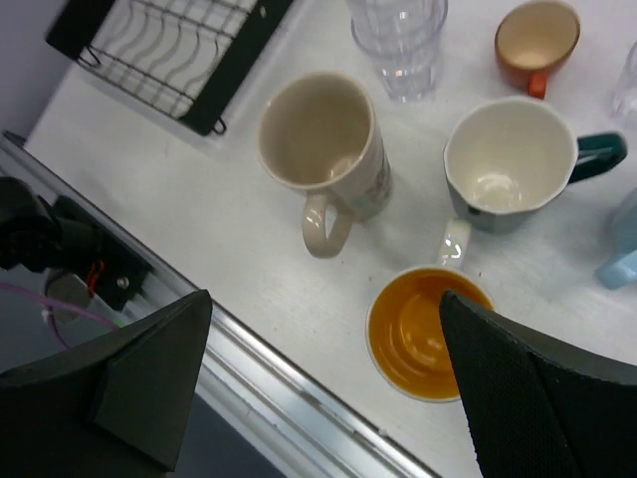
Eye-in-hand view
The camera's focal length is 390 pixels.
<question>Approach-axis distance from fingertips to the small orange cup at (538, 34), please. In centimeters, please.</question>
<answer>26.3 cm</answer>
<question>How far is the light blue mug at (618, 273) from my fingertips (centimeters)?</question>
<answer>20.2 cm</answer>
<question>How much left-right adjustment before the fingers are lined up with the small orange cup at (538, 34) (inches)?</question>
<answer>7.1 in to the right</answer>
